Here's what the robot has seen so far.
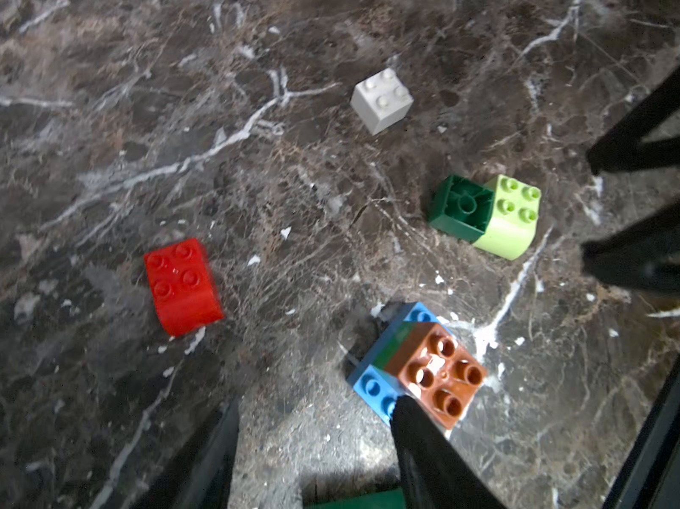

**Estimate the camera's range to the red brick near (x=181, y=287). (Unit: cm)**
16 cm

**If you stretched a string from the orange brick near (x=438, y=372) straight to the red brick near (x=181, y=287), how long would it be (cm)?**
14 cm

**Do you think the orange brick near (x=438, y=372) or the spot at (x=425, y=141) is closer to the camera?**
The orange brick near (x=438, y=372)

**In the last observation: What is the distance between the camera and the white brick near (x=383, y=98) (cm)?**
21 cm

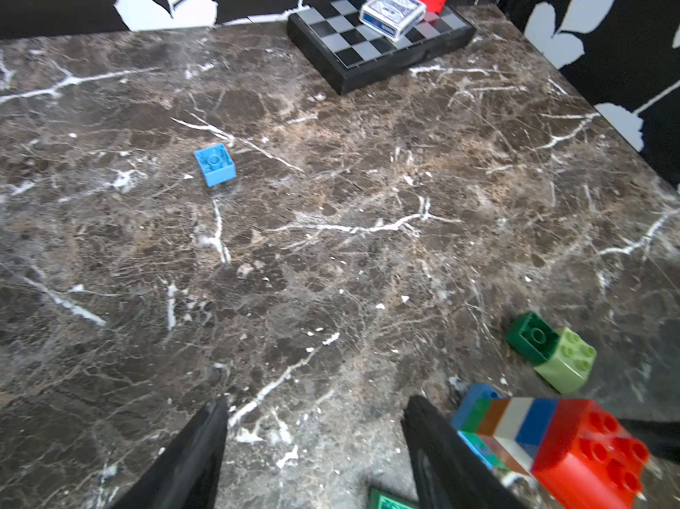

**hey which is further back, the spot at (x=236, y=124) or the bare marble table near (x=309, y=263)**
The spot at (x=236, y=124)

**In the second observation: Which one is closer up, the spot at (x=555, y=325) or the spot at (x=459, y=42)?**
The spot at (x=555, y=325)

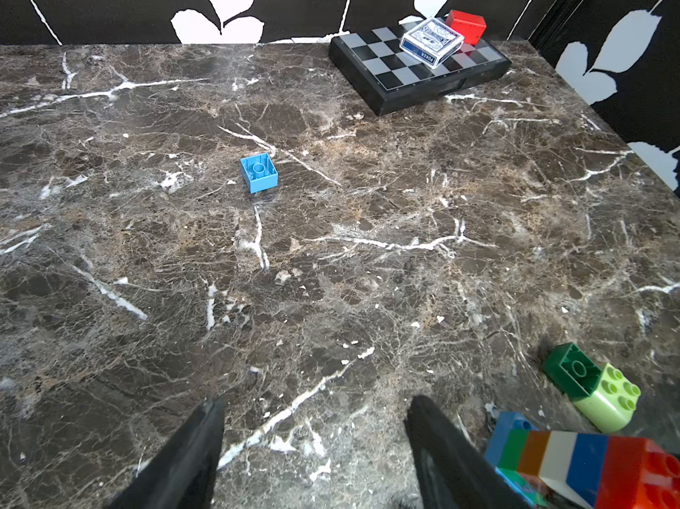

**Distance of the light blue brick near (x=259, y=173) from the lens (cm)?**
30 cm

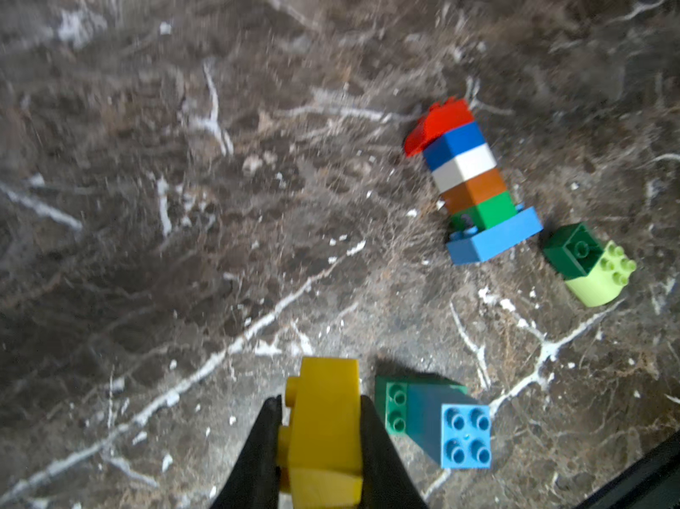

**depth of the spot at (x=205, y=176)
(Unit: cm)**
20 cm

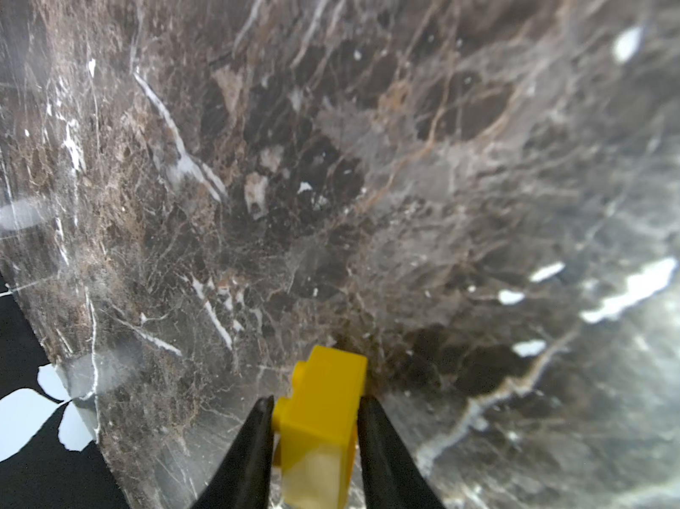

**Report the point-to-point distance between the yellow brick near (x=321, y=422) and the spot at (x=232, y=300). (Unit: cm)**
7 cm

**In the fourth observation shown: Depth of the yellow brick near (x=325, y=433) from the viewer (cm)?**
8 cm

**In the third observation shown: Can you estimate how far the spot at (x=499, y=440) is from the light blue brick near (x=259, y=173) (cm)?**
31 cm

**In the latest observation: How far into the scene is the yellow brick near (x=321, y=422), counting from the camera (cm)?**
8 cm

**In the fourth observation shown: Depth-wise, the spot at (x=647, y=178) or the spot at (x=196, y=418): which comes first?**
The spot at (x=196, y=418)

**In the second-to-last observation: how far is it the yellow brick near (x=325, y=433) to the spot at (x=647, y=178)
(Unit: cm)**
43 cm

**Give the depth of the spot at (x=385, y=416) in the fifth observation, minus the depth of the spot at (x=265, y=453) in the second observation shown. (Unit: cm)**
-14 cm

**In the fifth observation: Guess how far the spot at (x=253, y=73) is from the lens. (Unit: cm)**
9 cm

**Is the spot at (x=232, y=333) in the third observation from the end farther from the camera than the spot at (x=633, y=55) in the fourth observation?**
Nope

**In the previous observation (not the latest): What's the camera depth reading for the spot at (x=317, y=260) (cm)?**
22 cm

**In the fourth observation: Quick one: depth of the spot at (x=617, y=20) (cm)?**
35 cm

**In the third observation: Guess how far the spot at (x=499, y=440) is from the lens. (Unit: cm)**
25 cm

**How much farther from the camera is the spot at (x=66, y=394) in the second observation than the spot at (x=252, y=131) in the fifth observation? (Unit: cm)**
10 cm

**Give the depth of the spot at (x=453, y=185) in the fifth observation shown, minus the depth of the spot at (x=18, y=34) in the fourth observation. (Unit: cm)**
-10 cm

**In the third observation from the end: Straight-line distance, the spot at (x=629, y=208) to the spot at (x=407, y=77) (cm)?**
36 cm

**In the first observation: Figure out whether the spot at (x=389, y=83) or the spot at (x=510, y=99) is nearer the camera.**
The spot at (x=389, y=83)

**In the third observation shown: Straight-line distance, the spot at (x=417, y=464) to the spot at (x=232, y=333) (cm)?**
19 cm

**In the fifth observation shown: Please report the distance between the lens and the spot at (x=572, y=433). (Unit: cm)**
8 cm

